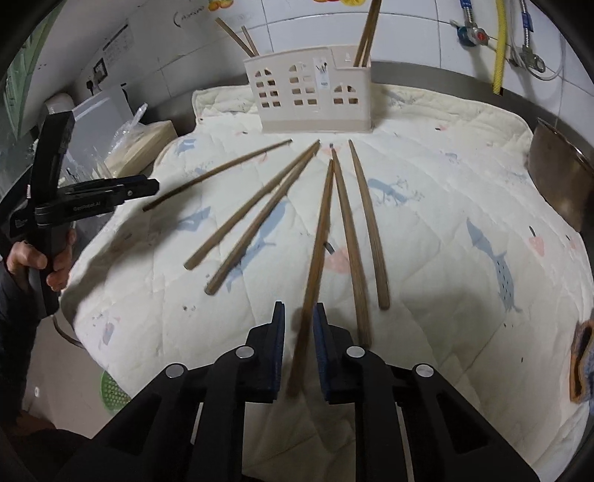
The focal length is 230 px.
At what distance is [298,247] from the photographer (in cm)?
17.6

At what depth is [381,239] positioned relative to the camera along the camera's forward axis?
0.550 feet

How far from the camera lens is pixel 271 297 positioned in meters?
0.151

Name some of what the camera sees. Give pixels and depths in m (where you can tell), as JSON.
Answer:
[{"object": "cream utensil holder", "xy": [312, 100], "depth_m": 0.286}, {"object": "metal bowl", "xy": [561, 178]}]

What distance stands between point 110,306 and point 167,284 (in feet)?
0.257

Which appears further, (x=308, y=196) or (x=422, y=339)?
(x=308, y=196)

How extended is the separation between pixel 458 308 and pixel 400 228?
8.0 cm

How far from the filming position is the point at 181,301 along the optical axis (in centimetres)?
16.0

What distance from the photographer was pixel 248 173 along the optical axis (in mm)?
271

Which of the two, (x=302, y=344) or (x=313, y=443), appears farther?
(x=302, y=344)

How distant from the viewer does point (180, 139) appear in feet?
1.312

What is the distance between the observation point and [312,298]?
14.5cm

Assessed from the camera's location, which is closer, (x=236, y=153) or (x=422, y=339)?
(x=422, y=339)

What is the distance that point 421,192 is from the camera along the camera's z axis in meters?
0.197

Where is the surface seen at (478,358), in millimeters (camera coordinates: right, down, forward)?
(112, 66, 95)

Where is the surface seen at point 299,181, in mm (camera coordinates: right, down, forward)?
(3, -76, 238)

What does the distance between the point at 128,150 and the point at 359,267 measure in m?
0.558

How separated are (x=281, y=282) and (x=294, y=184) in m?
0.120
